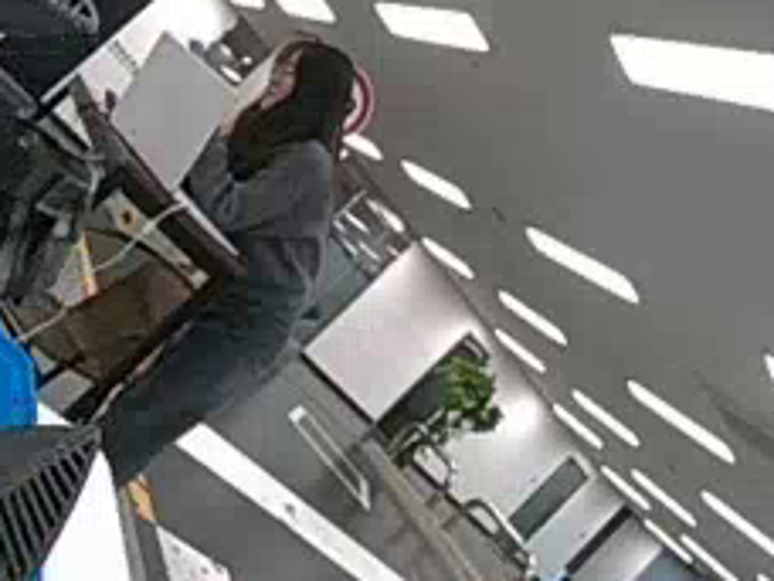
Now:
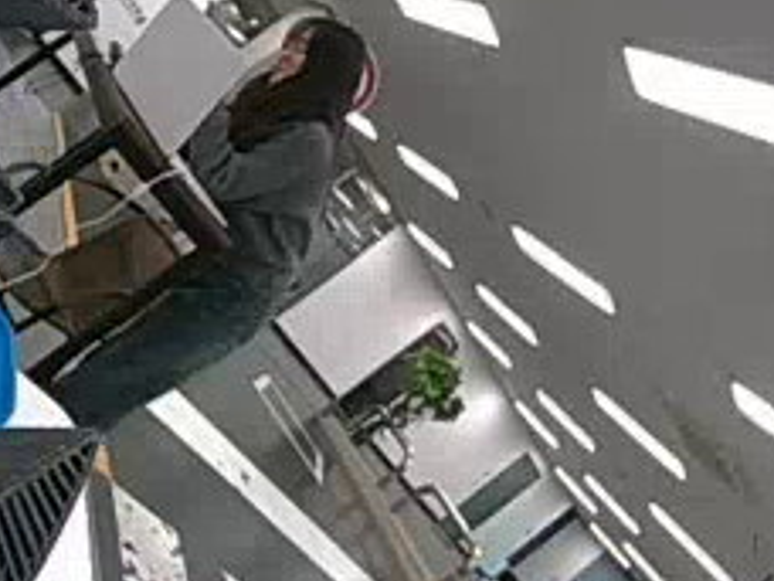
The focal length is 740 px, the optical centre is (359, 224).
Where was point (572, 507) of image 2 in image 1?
[624, 506]
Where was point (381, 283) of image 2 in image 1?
[404, 301]
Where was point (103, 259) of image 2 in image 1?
[123, 305]
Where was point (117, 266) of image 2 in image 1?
[137, 310]
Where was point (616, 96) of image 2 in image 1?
[610, 86]
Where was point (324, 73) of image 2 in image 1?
[314, 92]
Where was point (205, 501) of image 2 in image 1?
[253, 537]
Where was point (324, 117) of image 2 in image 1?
[318, 136]
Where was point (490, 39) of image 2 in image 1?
[479, 45]
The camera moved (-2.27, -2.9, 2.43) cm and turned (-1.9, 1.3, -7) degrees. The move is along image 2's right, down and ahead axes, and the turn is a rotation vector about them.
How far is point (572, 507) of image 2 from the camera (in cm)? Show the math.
In image 1: (624, 506)
Lens distortion: small
Without the rotation = (624, 506) rotated by (1.9, -1.3, 7) degrees = (568, 505)
Parallax in x = 568 − 572 = -4 px, too small to triangulate
Depth by eye ≈ 843.3 cm
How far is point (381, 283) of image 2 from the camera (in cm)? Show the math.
In image 1: (404, 301)
Lens distortion: small
Without the rotation = (404, 301) rotated by (1.9, -1.3, 7) degrees = (379, 280)
Parallax in y = 280 − 283 = -3 px, too small to triangulate
Depth by eye ≈ 826.8 cm
